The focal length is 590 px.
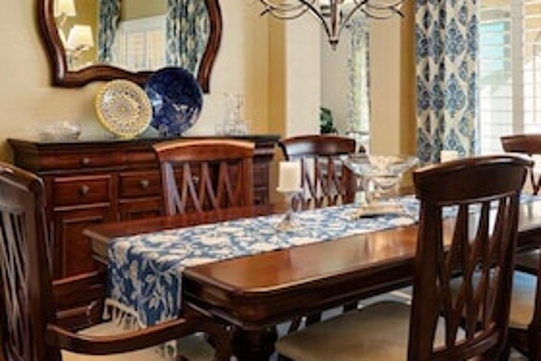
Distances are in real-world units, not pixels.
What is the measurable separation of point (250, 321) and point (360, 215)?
95cm

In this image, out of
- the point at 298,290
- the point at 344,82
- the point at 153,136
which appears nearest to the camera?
the point at 298,290

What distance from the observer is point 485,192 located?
148 cm

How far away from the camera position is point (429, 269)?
4.65 ft

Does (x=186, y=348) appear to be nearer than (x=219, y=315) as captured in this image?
No

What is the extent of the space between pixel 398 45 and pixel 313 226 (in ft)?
10.7

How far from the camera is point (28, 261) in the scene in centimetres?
136

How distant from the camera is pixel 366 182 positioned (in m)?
2.40

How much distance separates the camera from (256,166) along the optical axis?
3.79 metres

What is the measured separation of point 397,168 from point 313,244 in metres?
0.60

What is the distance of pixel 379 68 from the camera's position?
201 inches

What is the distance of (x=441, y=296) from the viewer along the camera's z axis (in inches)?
58.3

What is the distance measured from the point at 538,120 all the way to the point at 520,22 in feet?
2.40

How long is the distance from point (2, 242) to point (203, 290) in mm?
522

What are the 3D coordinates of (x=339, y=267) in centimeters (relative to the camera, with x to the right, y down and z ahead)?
(19, 23, 159)

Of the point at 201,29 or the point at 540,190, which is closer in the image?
the point at 540,190

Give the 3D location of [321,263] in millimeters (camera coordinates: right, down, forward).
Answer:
(143, 224, 1635)

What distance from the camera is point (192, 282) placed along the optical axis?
1574mm

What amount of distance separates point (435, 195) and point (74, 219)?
2.23 meters

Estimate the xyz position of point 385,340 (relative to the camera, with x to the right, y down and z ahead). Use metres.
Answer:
(0.35, 0.47, 1.79)

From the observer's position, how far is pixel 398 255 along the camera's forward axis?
1.69 m

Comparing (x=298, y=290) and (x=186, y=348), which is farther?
(x=186, y=348)

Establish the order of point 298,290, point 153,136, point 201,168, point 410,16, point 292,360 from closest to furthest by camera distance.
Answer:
point 298,290 → point 292,360 → point 201,168 → point 153,136 → point 410,16
